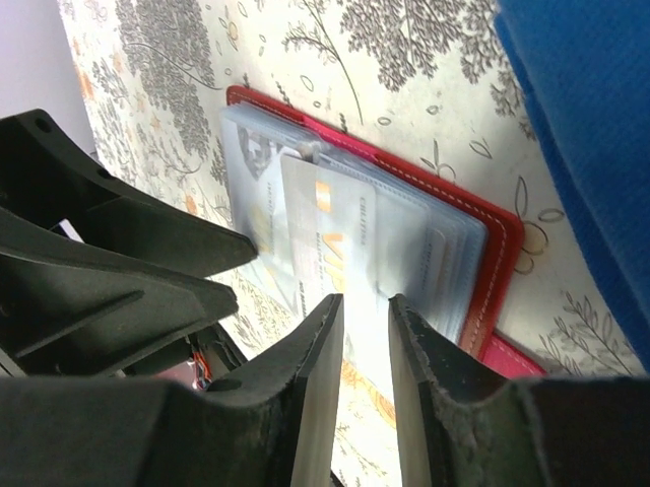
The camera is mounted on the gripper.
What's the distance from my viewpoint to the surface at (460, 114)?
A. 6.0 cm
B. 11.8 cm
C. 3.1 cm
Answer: B
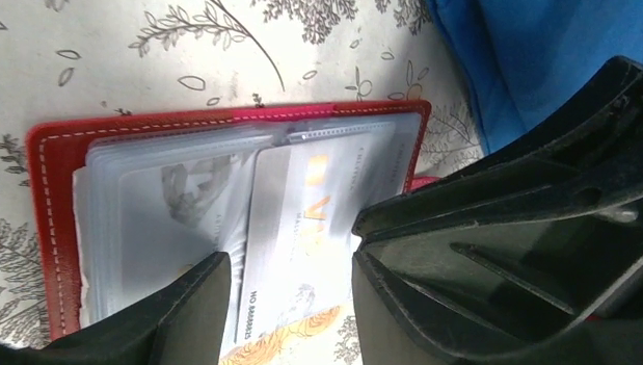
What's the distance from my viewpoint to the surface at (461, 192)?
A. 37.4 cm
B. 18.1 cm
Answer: B
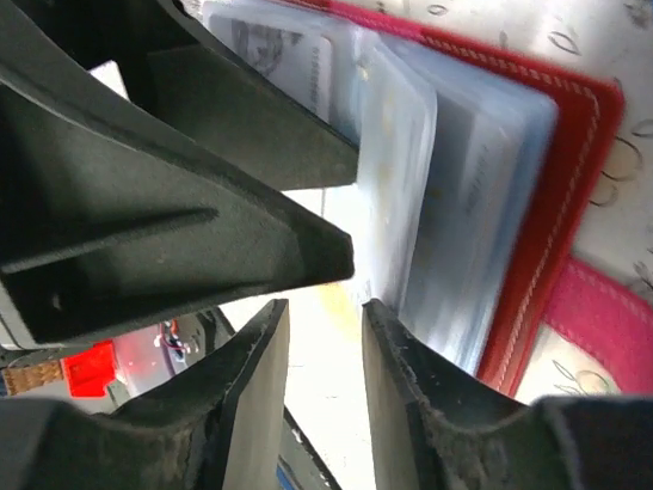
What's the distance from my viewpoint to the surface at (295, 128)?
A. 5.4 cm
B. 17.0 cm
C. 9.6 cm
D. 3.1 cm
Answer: B
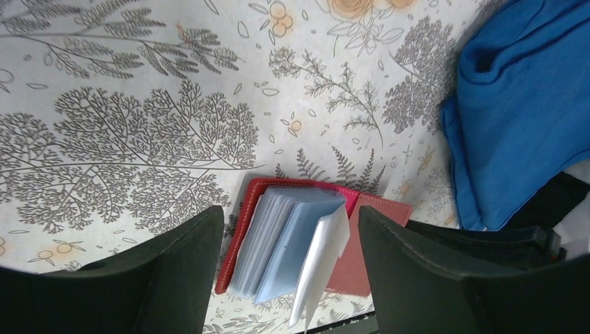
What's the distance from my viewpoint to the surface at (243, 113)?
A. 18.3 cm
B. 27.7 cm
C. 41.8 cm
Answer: A
